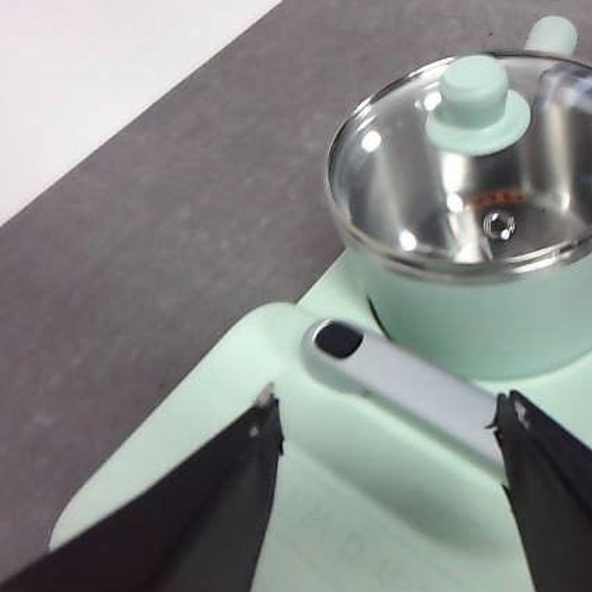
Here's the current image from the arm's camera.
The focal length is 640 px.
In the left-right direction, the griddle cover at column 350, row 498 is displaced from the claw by 0.018m left.
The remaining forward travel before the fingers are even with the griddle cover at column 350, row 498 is 0.116m.
